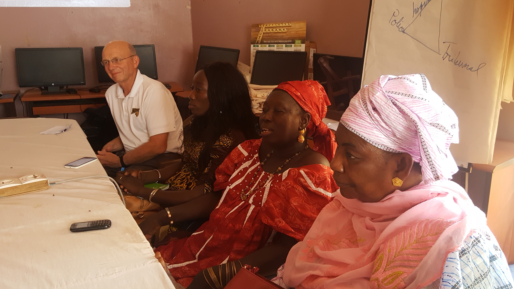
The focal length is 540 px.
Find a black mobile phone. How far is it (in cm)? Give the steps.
Location: (90, 226)
Edge pixels: (70, 228), (110, 223)
Apparent size = √((110 - 70)² + (228 - 223)²) = 40 px
True size ≈ 10.2 cm
Depth = focal length · true size / apparent size = 540 · 10.2 / 40 = 137.7 cm
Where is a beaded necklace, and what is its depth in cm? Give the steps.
Location: (269, 176)
Edge pixels: (239, 195), (307, 144)
Apparent size = √((307 - 239)² + (195 - 144)²) = 85 px
True size ≈ 27.4 cm
Depth = focal length · true size / apparent size = 540 · 27.4 / 85 = 174.1 cm
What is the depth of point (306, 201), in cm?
152.6
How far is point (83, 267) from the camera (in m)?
1.215
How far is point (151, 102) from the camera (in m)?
2.489
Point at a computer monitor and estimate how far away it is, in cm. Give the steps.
Location: (50, 67)
Edge pixels: (17, 66), (84, 69)
Apparent size = √((84 - 17)² + (69 - 66)²) = 67 px
True size ≈ 48.4 cm
Depth = focal length · true size / apparent size = 540 · 48.4 / 67 = 390.1 cm
